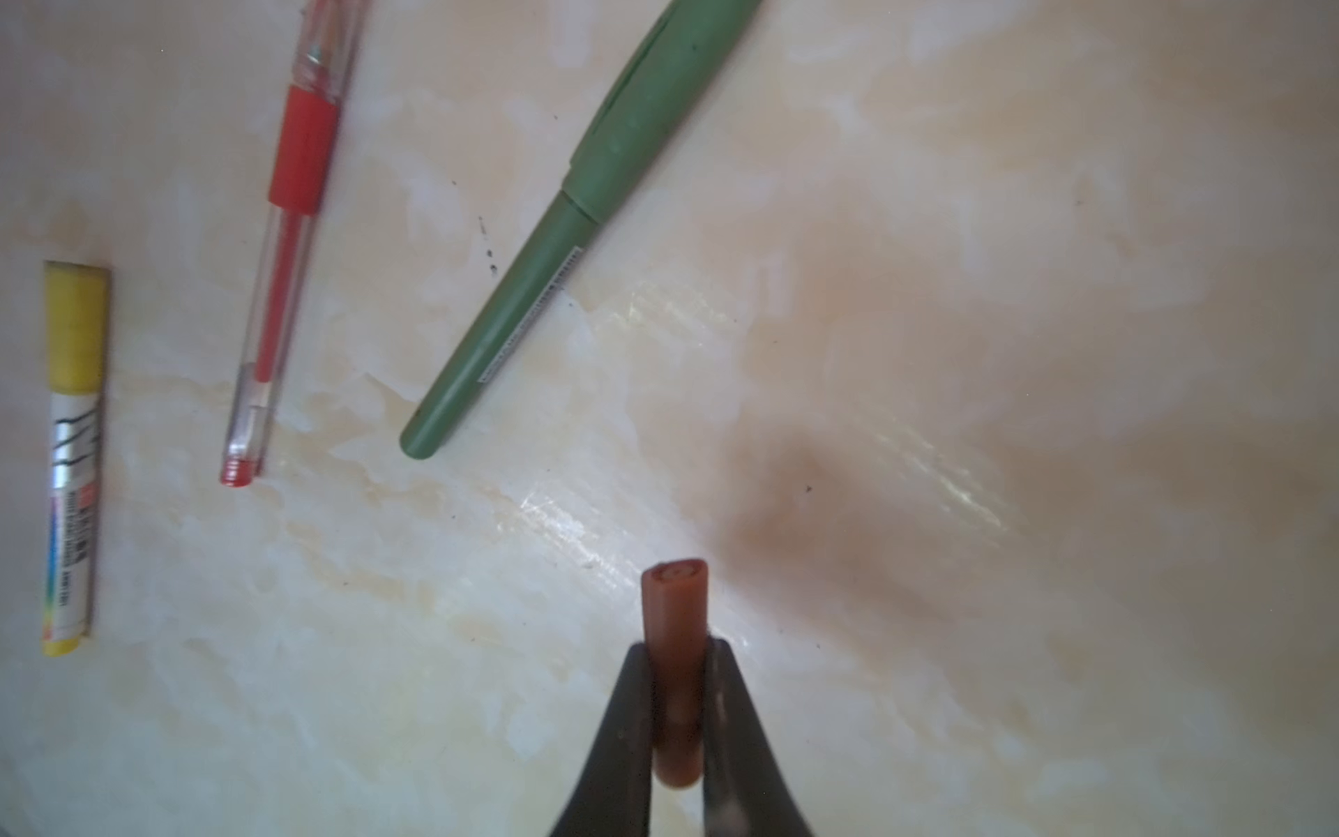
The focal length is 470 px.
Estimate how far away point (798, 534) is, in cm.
11.9
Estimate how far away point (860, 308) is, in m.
0.109
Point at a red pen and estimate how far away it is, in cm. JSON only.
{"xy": [284, 275], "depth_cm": 13.9}
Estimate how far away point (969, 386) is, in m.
0.106
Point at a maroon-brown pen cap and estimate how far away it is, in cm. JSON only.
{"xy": [676, 616], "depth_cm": 8.3}
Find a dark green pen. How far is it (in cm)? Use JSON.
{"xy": [549, 238], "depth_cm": 11.3}
